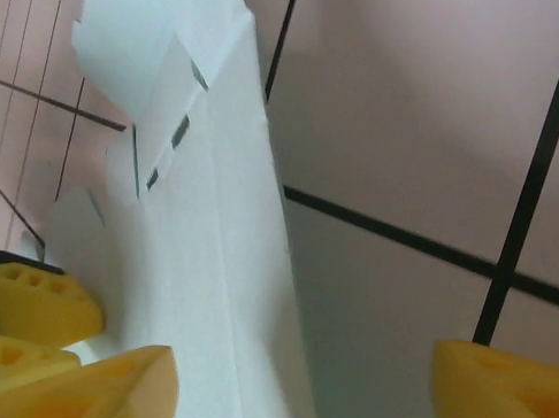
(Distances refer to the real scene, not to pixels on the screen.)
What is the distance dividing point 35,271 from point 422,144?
8.46 inches

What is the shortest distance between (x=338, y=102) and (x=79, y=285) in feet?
0.596

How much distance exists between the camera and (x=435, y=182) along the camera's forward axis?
116mm

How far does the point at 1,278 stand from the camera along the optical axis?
0.230 metres

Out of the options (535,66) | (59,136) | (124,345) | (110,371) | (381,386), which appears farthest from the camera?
(59,136)

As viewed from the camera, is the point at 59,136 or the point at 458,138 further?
the point at 59,136

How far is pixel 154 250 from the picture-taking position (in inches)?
8.42

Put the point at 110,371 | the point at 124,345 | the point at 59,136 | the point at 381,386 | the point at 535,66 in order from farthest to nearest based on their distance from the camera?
the point at 59,136 → the point at 124,345 → the point at 381,386 → the point at 535,66 → the point at 110,371

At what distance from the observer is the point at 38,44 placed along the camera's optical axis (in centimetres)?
40.9

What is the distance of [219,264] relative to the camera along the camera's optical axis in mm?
174

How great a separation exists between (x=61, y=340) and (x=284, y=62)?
18.6 centimetres

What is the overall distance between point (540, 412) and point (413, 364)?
0.149ft

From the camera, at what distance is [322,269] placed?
0.460 ft

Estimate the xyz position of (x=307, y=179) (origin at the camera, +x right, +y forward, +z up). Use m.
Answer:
(0.009, 0.149, 0.010)

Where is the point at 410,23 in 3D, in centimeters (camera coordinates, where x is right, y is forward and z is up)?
(3.7, 12.7, 5.3)

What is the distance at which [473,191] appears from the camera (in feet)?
0.356

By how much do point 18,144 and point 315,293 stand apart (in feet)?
1.252

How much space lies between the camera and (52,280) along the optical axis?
0.801 ft

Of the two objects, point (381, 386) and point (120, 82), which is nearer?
point (381, 386)

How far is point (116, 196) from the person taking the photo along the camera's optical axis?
252mm

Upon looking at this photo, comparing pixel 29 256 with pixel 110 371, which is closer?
pixel 110 371

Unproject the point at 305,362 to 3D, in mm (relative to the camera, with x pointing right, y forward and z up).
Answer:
(8, 140, -47)

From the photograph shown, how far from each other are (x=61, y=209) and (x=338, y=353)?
24.9 cm
